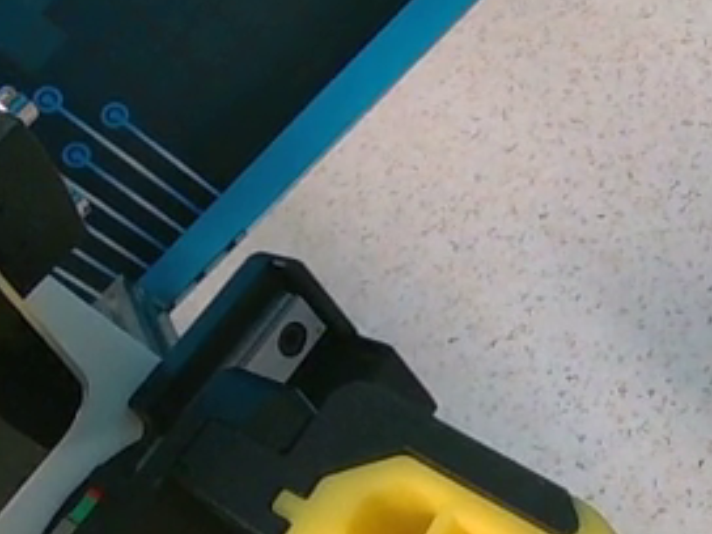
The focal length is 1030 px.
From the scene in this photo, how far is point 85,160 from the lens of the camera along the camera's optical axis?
2.337 feet

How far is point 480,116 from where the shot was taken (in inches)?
23.70

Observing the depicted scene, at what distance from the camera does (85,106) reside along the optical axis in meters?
0.693

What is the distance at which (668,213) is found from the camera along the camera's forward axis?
1.556 feet

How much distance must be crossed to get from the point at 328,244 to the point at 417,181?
0.223 ft

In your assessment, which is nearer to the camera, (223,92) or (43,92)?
(43,92)

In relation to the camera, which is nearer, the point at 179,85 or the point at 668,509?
the point at 668,509

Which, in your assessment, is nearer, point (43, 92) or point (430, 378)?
point (430, 378)

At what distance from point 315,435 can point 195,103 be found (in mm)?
602

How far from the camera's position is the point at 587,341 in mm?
468

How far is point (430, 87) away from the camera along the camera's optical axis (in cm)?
64.7

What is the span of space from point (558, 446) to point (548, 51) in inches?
9.98

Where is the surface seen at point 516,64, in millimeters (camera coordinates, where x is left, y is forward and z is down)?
(-97, 605, -122)

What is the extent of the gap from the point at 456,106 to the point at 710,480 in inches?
11.89

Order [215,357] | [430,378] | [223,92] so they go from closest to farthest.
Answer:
[215,357]
[430,378]
[223,92]

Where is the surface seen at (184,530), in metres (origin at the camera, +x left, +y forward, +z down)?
(0.024, 0.154, 0.038)

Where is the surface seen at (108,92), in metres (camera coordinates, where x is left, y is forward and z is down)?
(0.159, 0.694, -0.115)

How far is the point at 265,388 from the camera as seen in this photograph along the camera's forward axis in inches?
5.95

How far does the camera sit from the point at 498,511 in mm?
130

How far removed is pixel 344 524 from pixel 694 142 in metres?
0.400

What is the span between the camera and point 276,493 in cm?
14.1

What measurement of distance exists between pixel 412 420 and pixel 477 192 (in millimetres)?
437

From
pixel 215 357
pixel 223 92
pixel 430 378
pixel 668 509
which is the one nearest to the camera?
pixel 215 357
